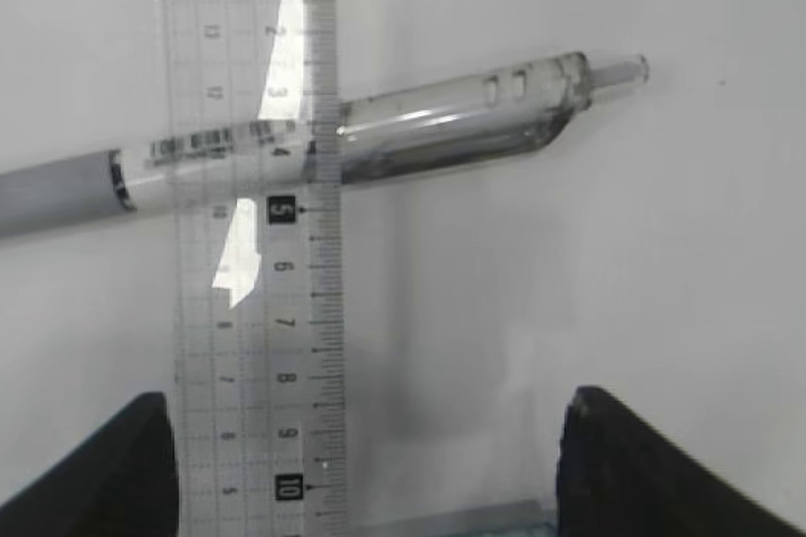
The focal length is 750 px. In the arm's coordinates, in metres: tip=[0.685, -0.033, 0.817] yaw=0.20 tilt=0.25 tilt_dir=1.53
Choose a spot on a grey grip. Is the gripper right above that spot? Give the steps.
Grey grip: pixel (16, 204)
Spot straight below the gripper: (355, 362)
Offset right in the image ≈ -0.059 m
Offset up in the image ≈ 0.031 m
Image right, in the arm's axes = (cos(yaw), sin(yaw)) = (cos(0.20), sin(0.20)) = (0.980, 0.199)
Image up, in the arm's axes = (-sin(yaw), cos(yaw)) = (-0.199, 0.980)
Move = offset right · image right + offset up · image up = -0.059 · (0.980, 0.199) + 0.031 · (-0.199, 0.980) = (-0.064, 0.019) m
New position = tip + move = (0.685, -0.033) + (-0.064, 0.019) = (0.621, -0.014) m
Length of the move = √((-0.064)² + 0.019²) = 0.067 m
Lined up (within 0.02 m)? 0.067 ≥ 0.02, so no
